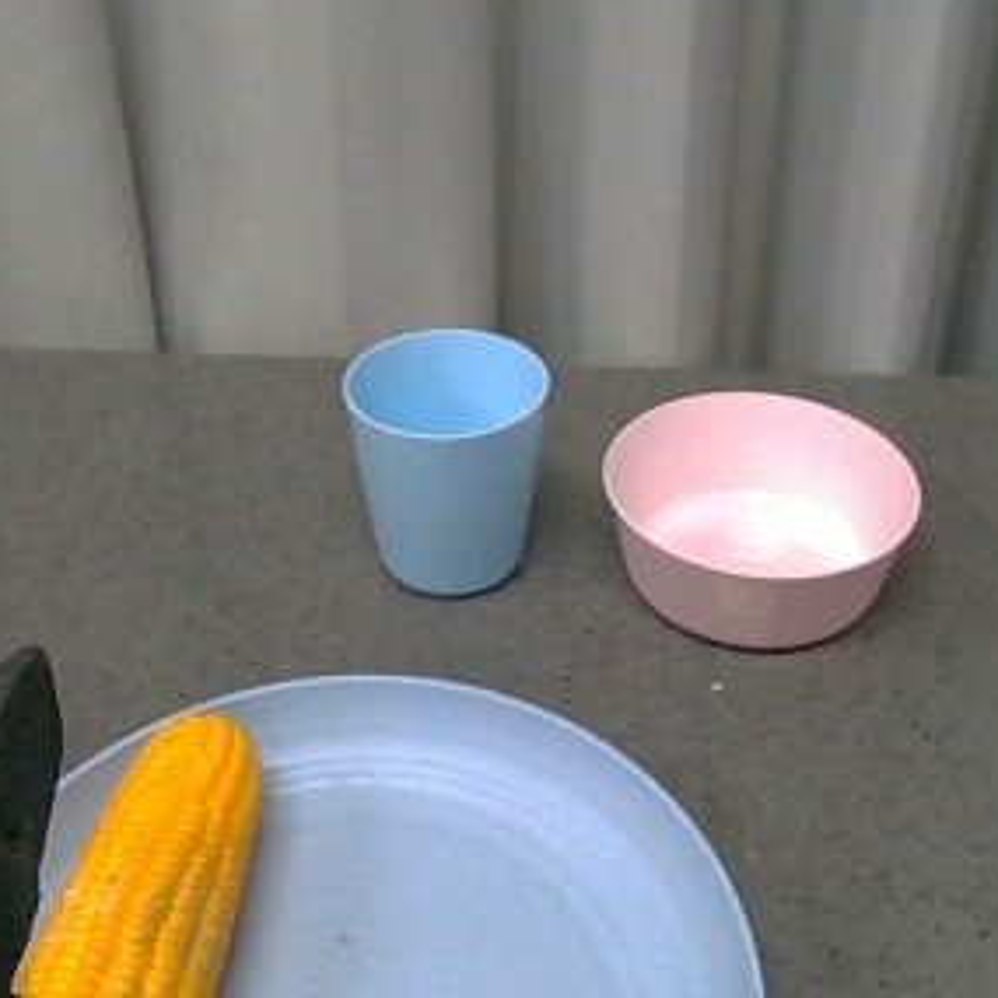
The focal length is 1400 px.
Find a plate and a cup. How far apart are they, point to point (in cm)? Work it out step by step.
Plate: at (453, 950), depth ≈ 39.7 cm
Cup: at (442, 453), depth ≈ 49.4 cm
Offset across the image ≈ 13.6 cm
Depth offset = 49.4 - 39.7 = 9.7 cm
Straight-line distance = √(offset across the image² + depth offset²) = √(13.6² + 9.7²) = 16.7 cm
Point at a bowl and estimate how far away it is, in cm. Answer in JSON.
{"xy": [761, 513], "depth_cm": 57.6}
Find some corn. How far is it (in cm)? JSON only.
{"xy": [120, 950], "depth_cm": 34.5}
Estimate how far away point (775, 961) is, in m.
0.401
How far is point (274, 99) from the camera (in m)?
0.637
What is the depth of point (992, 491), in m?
0.601
